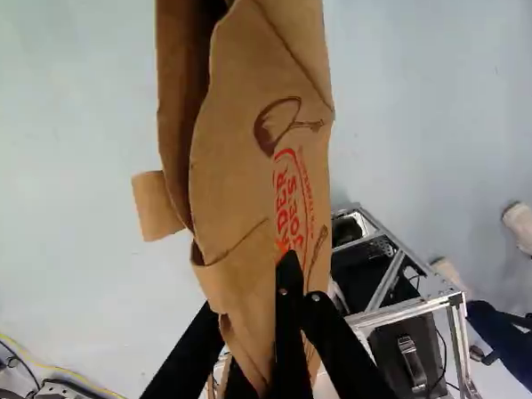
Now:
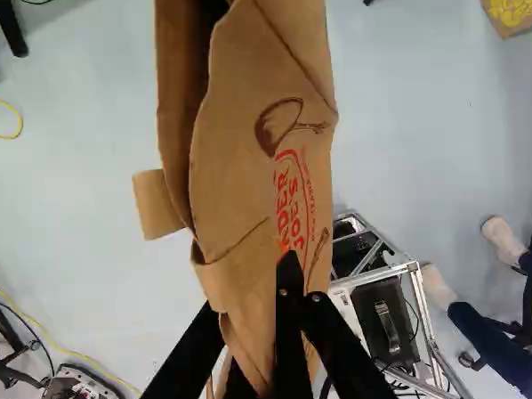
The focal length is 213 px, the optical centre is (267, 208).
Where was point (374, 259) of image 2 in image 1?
[397, 281]
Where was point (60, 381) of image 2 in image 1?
[44, 398]
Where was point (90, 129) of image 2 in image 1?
[25, 118]
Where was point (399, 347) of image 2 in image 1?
[424, 386]
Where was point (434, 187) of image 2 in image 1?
[452, 171]
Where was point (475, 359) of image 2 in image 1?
[486, 353]
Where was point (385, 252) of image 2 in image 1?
[409, 269]
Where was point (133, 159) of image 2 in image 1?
[82, 153]
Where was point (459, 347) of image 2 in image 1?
[469, 341]
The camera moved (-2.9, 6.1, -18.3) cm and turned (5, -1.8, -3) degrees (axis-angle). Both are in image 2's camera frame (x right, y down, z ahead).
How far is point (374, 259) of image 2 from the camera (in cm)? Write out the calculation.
In image 1: (397, 281)
Lens distortion: small
Without the rotation = (397, 281) rotated by (-5, 1.8, 3) degrees = (407, 312)
Shift in y = 312 - 259 = 53 px
Pixels from centre = 312 - 208 = 104 px
Depth = (focal length · move down - pixels from centre · move ahead) / shift = (213 · 6.1 - 104 · (-18.3)) / 53 = (1299.3 - (-1903.2)) / 53 = 3202.5 / 53 = 60.4 cm
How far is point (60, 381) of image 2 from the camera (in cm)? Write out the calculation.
In image 1: (44, 398)
Lens distortion: too large to triangulate
Depth by eye ≈ 141.3 cm
